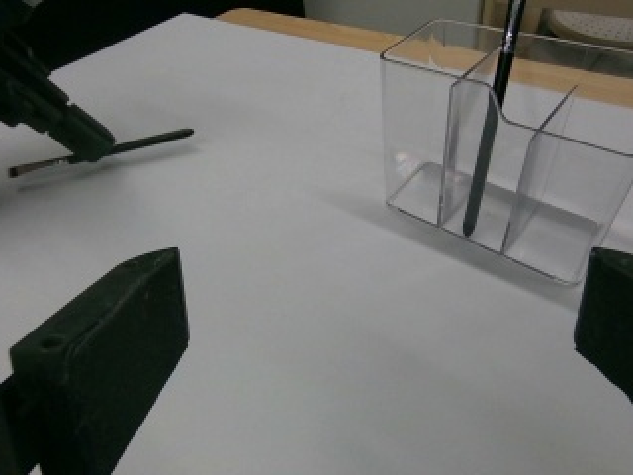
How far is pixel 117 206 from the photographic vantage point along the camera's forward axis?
0.325 meters

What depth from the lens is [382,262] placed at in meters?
0.253

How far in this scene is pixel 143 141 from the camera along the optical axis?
36.1 centimetres

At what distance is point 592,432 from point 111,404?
0.188 meters

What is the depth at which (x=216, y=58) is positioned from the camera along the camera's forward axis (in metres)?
0.499

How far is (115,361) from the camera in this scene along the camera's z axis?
0.067m

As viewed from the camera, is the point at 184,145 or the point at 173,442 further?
the point at 184,145

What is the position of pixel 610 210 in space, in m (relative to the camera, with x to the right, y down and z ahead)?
(0.129, -0.012, 0.181)

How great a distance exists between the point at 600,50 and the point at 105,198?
1.086 ft

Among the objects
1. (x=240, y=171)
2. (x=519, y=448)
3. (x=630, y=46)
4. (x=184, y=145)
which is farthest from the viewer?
(x=630, y=46)

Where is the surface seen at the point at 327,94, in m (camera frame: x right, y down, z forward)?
(0.011, -0.135, 0.404)

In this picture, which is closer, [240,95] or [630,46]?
[240,95]

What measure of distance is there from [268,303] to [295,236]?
53 mm

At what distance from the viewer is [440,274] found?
24.0 cm

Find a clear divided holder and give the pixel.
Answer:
[558, 149]

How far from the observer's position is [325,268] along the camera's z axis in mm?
255

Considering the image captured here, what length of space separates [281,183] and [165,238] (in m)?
0.089

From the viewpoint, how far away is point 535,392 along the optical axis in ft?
0.611
